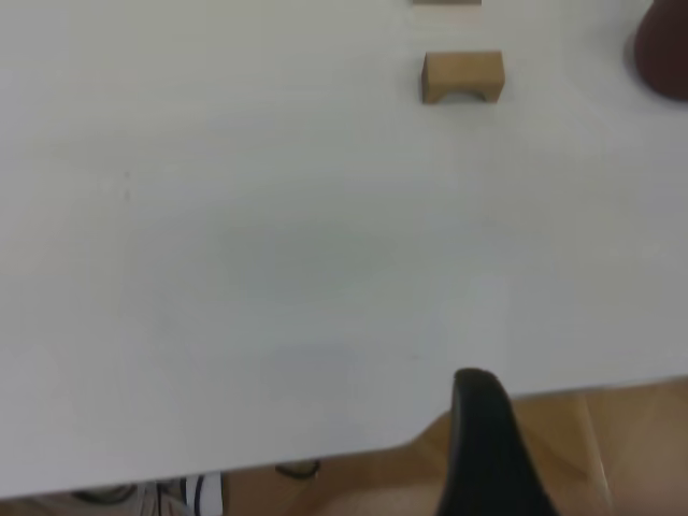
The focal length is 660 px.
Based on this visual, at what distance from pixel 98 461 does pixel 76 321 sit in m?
0.100

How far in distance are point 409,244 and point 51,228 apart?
0.271m

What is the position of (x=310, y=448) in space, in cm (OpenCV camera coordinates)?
(-2.8, 12.5, 45.1)

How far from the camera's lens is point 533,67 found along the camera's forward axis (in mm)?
561

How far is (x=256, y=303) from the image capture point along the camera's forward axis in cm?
48.5

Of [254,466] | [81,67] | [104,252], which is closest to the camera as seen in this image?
[254,466]

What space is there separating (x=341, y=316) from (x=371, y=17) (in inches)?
10.63

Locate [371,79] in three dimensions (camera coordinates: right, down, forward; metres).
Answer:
(0.017, -0.157, 0.553)

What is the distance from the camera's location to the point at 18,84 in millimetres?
544

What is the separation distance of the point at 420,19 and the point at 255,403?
354mm

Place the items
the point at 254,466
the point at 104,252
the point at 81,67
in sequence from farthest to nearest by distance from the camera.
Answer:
the point at 81,67 > the point at 104,252 > the point at 254,466

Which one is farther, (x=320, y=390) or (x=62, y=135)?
(x=62, y=135)

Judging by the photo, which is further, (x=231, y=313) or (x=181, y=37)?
(x=181, y=37)

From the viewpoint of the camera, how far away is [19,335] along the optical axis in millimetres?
473

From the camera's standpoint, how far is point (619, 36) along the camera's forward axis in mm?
572

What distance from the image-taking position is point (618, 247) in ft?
1.659

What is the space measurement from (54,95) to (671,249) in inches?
19.78

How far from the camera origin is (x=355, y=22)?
0.572 meters

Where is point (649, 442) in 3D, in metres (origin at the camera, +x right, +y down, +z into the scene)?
(0.557, 0.330, 1.243)

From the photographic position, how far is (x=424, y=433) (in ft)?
1.508

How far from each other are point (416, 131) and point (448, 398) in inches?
8.52

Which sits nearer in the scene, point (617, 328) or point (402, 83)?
point (617, 328)

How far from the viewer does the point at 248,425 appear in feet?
1.494
